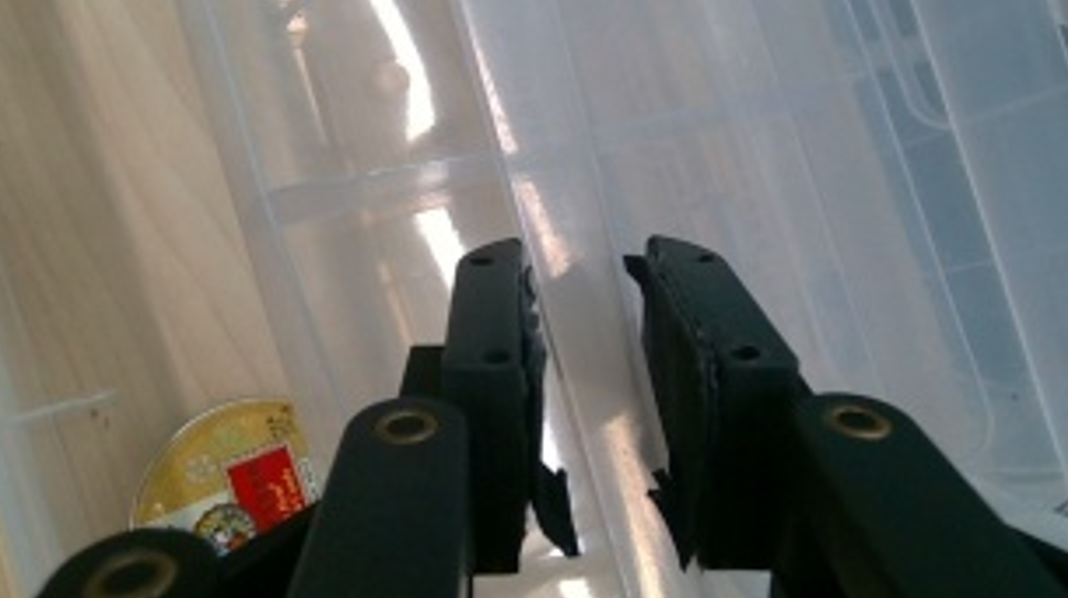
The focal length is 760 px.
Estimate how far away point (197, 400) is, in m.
0.244
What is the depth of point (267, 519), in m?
0.219
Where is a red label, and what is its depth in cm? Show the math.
Location: (267, 480)
Endpoints: (241, 501), (296, 479)
Span in the image = √((296 - 241)² + (501 - 479)²) = 59 px
Real span ≈ 1.6 cm
Depth = focal length · real span / span in the image = 760 · 1.6 / 59 = 20.6 cm
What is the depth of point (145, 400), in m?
0.236
